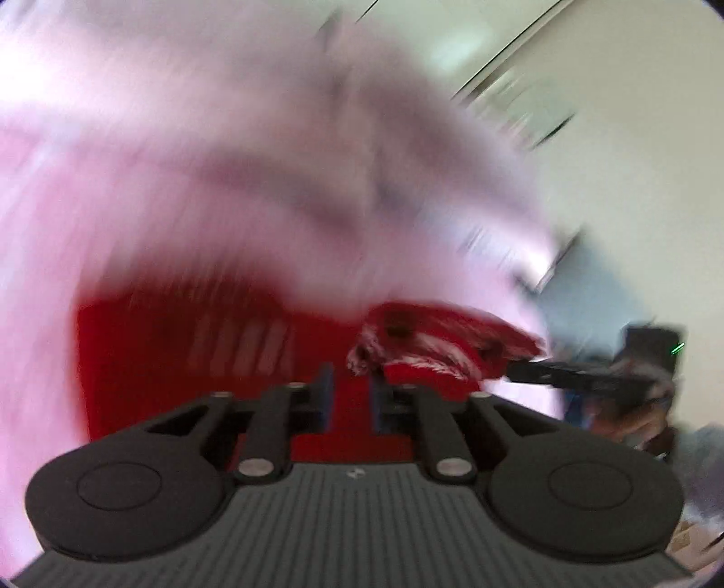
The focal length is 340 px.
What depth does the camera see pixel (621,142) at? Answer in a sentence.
Pixel (621,142) sits about 1.11 meters away.

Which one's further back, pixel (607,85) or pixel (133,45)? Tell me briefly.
Probably pixel (607,85).

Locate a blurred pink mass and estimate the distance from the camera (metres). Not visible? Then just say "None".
(226,180), 0.30 meters

